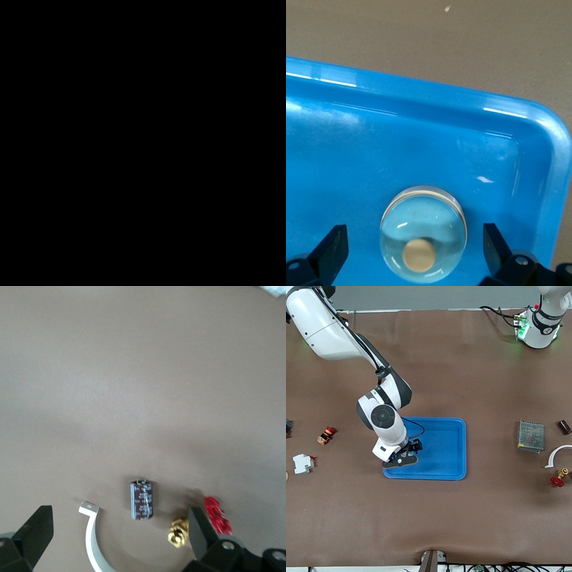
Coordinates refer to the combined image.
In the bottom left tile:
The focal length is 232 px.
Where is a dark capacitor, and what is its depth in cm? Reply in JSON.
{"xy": [142, 499], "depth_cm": 30.0}
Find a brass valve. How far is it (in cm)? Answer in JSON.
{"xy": [178, 532], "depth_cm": 29.7}
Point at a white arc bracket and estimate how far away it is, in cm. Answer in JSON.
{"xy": [91, 538], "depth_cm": 32.2}
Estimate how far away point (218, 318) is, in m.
0.304
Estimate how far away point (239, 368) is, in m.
0.302
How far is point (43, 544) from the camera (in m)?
0.135
